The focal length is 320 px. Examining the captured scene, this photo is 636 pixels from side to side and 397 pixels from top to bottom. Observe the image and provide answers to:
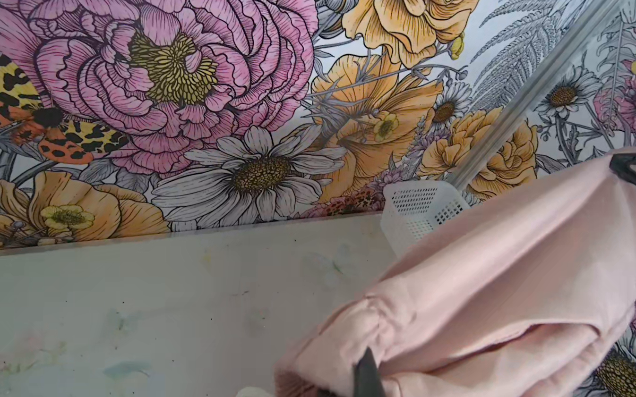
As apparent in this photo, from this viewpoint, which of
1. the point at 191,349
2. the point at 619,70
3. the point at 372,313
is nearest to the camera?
the point at 372,313

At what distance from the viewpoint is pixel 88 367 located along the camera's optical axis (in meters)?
0.451

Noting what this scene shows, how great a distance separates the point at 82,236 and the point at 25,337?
0.515 feet

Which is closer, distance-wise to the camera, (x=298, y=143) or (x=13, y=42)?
(x=13, y=42)

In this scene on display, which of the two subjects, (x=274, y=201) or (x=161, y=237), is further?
(x=274, y=201)

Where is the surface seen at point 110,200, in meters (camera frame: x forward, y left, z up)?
(0.532, 0.317, -0.003)

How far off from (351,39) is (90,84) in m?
0.337

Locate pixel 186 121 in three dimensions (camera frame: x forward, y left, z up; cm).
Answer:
(47.5, 18.4, 10.4)

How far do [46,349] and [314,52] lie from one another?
0.509m

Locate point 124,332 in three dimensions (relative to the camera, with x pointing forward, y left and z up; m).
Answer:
(0.489, 0.269, -0.177)

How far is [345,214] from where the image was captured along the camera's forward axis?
821mm

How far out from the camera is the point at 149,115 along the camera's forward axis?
0.451m

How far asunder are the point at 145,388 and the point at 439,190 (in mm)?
738

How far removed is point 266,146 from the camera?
1.843ft

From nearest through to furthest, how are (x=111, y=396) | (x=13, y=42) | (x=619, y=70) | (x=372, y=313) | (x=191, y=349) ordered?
(x=372, y=313), (x=13, y=42), (x=111, y=396), (x=191, y=349), (x=619, y=70)

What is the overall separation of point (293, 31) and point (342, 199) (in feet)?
1.342

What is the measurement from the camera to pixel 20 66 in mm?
365

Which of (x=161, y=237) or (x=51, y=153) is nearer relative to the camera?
(x=51, y=153)

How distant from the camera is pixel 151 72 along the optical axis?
0.414 m

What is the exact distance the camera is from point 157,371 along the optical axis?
1.546 feet

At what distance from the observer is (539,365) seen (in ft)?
0.511

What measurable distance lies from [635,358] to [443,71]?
0.637 metres

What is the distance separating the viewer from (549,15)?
0.561 metres
